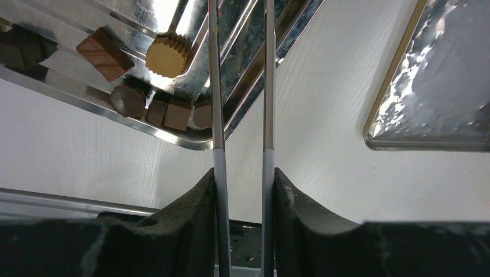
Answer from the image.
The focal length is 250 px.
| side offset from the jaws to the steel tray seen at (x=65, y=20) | Left 13 centimetres |
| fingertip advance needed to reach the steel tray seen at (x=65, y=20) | 10 centimetres |
